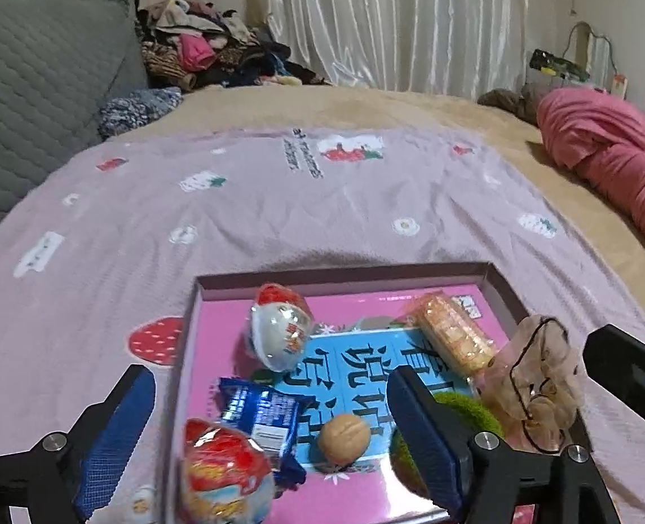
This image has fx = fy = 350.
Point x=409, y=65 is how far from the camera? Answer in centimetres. 223.6 centimetres from the camera.
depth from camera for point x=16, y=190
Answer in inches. It's about 20.5 inches away.
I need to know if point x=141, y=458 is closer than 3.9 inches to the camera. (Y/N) N
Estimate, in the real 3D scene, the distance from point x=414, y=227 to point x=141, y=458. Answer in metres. Around 0.385 metres.
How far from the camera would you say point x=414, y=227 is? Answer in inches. It's roughly 17.0 inches from the lens.
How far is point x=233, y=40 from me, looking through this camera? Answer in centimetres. That's 148.5 centimetres.
